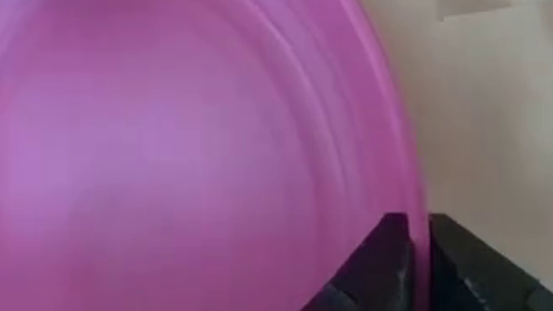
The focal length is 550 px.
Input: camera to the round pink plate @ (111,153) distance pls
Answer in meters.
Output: 0.151
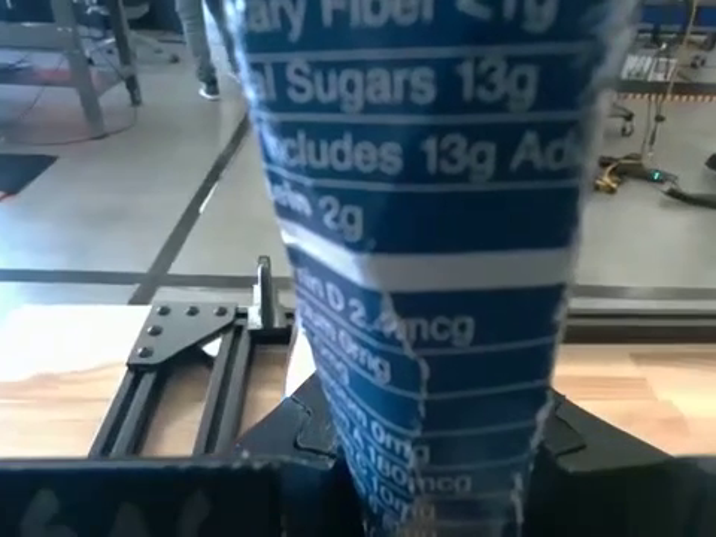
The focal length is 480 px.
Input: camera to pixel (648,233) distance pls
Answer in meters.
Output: 2.157
